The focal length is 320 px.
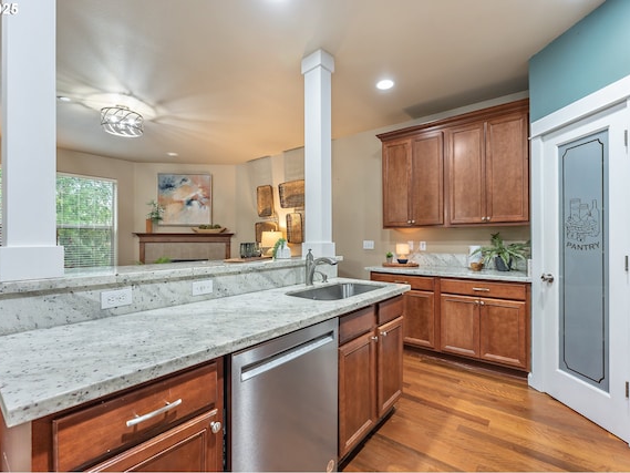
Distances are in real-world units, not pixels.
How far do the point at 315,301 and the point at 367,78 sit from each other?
2.25 metres

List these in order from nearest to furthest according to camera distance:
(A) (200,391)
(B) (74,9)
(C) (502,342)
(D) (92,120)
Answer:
(A) (200,391) < (B) (74,9) < (C) (502,342) < (D) (92,120)

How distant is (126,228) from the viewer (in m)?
5.97

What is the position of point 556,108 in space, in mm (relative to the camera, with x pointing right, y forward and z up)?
(1809, 2341, 962)

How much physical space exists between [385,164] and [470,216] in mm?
1151

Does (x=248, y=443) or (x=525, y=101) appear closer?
(x=248, y=443)

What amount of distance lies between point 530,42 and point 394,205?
186 cm

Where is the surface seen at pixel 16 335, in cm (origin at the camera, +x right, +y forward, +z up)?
(-108, 118, -36)

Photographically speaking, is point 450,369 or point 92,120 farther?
point 92,120

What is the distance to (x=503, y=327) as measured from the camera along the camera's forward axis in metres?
2.71

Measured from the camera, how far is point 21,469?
2.55 feet

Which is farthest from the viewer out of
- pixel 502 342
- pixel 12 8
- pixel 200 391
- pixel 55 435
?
pixel 502 342

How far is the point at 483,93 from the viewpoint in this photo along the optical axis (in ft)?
10.6

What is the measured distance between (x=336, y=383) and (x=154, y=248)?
545 cm

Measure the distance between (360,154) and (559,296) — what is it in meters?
2.91

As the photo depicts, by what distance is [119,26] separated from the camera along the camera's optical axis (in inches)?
88.0

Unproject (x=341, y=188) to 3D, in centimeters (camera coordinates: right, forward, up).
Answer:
(39, 467, 70)

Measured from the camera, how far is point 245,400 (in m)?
1.13

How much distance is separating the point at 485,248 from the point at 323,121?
6.84ft

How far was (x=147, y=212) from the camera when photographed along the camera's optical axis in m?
6.19

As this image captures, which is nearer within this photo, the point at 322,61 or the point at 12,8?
the point at 12,8

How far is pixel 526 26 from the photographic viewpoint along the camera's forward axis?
220 cm

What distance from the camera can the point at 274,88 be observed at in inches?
125
